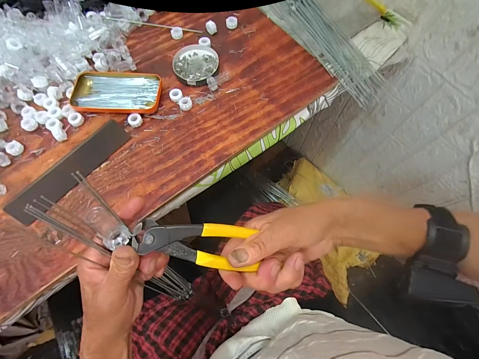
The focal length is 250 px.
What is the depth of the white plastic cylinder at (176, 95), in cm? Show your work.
Endpoints: (180, 89), (171, 100)
Real size ~ 2.4 cm
Apparent size = sqrt((180 - 171)**2 + (100 - 89)**2) = 14 px
Distance from the camera = focal length * real size / apparent size = 250 * 2.4 / 14 = 42.9 cm
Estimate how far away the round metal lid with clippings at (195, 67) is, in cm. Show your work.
Endpoints: (172, 65), (219, 65)
Real size ~ 8.4 cm
Apparent size = 219 - 172 = 47 px
Distance from the camera = focal length * real size / apparent size = 250 * 8.4 / 47 = 44.7 cm
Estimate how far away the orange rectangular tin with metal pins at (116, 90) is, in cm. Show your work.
Endpoints: (72, 91), (161, 94)
Real size ~ 15.3 cm
Apparent size = sqrt((161 - 72)**2 + (94 - 91)**2) = 89 px
Distance from the camera = focal length * real size / apparent size = 250 * 15.3 / 89 = 43.0 cm
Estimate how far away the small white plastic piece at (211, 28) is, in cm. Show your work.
Endpoints: (208, 20), (214, 34)
Real size ~ 2.9 cm
Apparent size = sqrt((214 - 208)**2 + (34 - 20)**2) = 15 px
Distance from the camera = focal length * real size / apparent size = 250 * 2.9 / 15 = 48.3 cm
